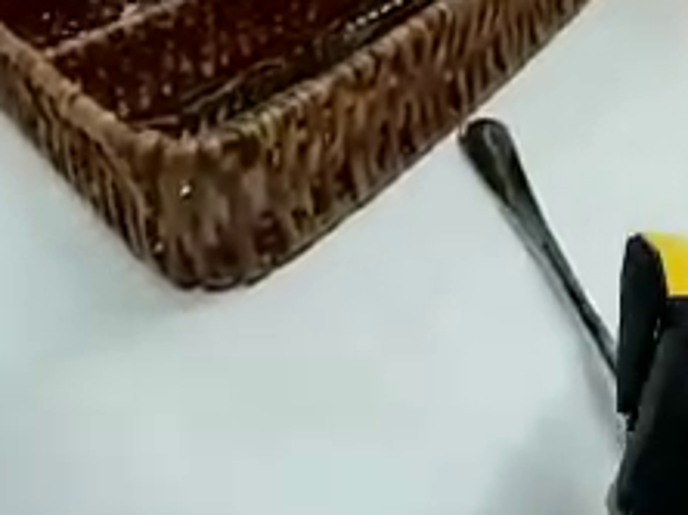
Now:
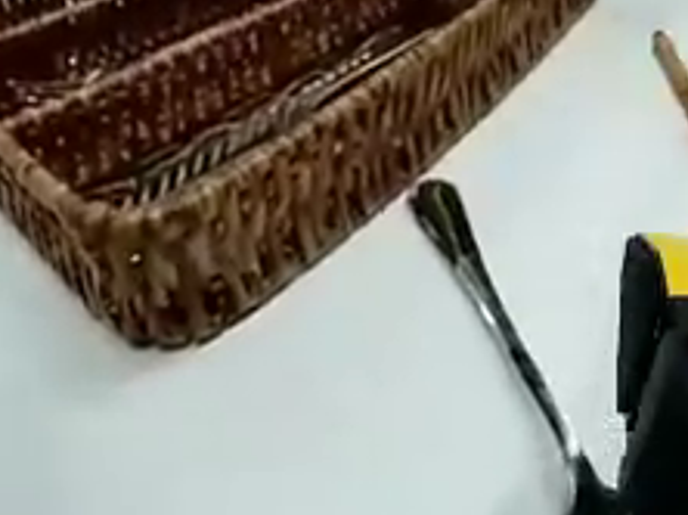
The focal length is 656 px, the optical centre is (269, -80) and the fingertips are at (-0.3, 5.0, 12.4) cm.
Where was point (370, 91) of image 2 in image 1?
[426, 22]
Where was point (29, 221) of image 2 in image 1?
[68, 157]
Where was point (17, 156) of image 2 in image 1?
[59, 86]
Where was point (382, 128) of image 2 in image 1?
[436, 62]
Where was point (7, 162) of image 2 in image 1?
[49, 93]
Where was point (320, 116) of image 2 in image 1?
[377, 46]
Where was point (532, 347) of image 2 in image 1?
[587, 288]
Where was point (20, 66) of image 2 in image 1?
[55, 0]
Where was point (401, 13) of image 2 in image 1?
out of view
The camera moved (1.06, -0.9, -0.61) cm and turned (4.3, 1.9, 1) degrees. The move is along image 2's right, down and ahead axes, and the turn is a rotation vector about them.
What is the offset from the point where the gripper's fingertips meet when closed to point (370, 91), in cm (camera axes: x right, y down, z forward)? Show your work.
Same point in image 1: (426, 22)
Lens distortion: small
Corrected for the turn = (426, 22) rotated by (-4.3, -1.9, -1) degrees = (407, 70)
Shift in x = 407 - 370 = 37 px
Pixels from centre = 407 - 269 = 138 px
Depth = (focal length * move right - pixels from centre * move ahead) / shift = (656 * 1.06 - 138 * (-0.61)) / 37 = (695.36 - (-84.18)) / 37 = 779.54 / 37 = 21.1 cm
Right of the camera ~ 3.3 cm
Down from the camera ~ 5.7 cm
From the fingertips = (right, down, depth) - fingertips = (3.3, 5.7, 21.1) - (-0.3, 5.0, 12.4) = (3.6, 0.7, 8.7) cm
Between the fingers? no
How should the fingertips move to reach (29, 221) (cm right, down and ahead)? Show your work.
Same point in image 1: (68, 157)
Lens distortion: too large to triangulate
Depth ~ 19.3 cm
Right of the camera ~ -8.1 cm
Down from the camera ~ 10.1 cm
From the fingertips = (right, down, depth) - fingertips = (-8.1, 10.1, 19.3) - (-0.3, 5.0, 12.4) = (-7.8, 5.1, 6.9) cm
Between the fingers? no
